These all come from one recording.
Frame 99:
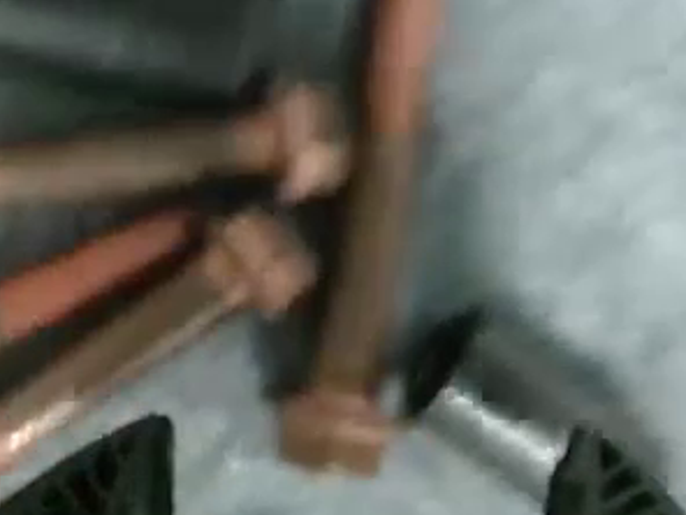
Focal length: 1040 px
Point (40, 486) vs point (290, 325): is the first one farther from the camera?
No.
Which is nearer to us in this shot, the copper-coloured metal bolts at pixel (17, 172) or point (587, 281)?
The copper-coloured metal bolts at pixel (17, 172).
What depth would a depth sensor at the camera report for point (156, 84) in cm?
Approximately 13.2cm.
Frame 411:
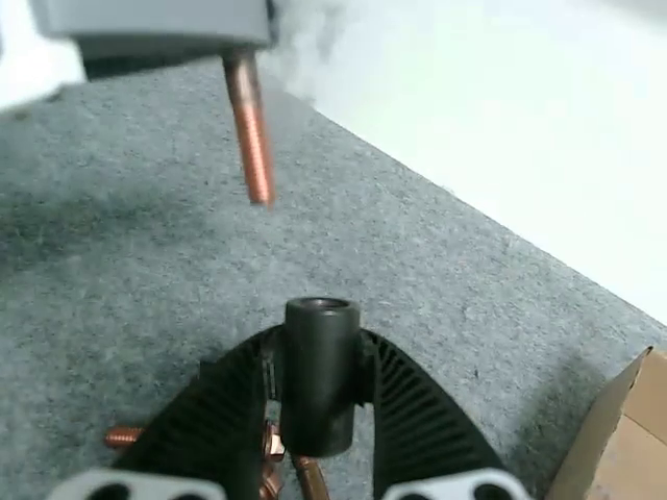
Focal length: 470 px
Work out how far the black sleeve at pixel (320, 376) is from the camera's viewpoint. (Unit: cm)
Approximately 11.1cm.
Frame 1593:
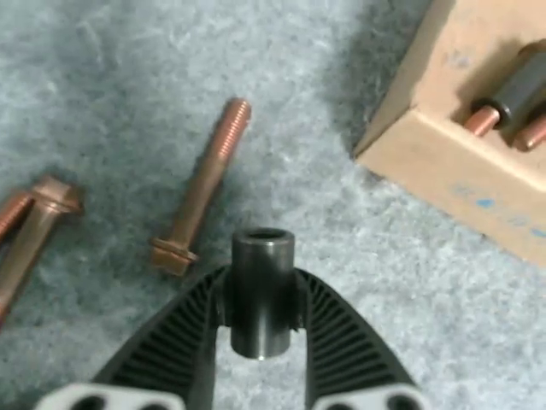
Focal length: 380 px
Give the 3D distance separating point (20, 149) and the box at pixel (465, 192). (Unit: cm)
Approximately 16.5cm.
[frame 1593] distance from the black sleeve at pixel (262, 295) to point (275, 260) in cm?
Approximately 1.0cm.
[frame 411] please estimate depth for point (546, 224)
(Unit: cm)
Approximately 44.1cm.
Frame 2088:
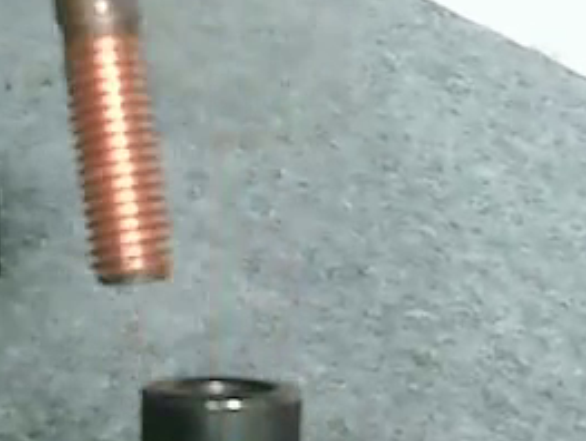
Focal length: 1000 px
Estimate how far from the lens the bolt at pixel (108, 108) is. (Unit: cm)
Approximately 11.4cm.
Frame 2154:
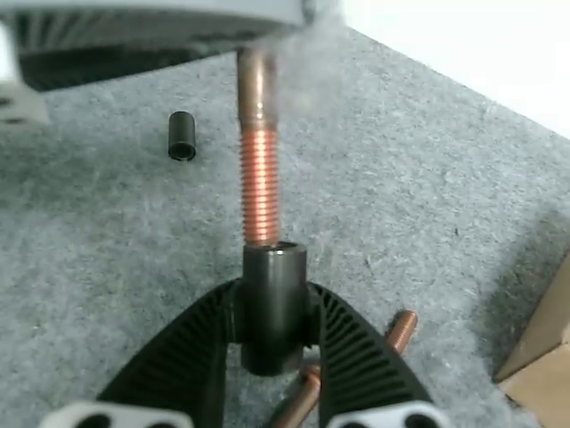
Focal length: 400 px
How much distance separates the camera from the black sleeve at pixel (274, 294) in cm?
Approximately 11.3cm.
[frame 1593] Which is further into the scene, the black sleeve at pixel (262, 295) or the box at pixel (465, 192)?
The box.
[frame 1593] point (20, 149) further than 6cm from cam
Yes.
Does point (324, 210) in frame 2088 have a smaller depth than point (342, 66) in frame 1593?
No.
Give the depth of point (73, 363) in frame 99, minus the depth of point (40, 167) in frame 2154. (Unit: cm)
-11.1cm.
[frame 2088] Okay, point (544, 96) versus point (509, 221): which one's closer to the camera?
Point (509, 221).
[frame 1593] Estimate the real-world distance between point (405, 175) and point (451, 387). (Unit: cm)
Approximately 8.5cm.
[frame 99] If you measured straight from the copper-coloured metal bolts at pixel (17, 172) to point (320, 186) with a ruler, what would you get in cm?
Approximately 3.9cm.
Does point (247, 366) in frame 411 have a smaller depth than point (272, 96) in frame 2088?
Yes.
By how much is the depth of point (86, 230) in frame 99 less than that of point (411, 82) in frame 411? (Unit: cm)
33.3cm.
